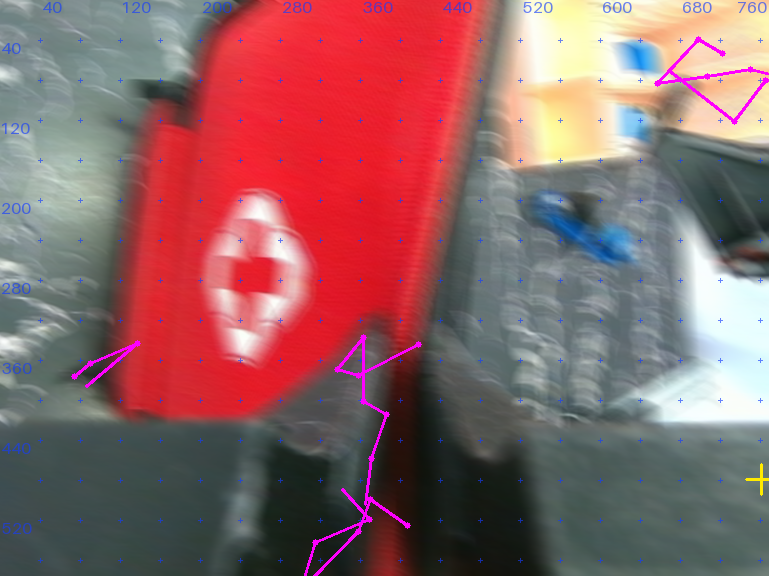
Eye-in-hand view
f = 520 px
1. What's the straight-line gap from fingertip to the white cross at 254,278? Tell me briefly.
The Euclidean distance from the gripper fingertips to the white cross at 254,278 is 7.4 cm.
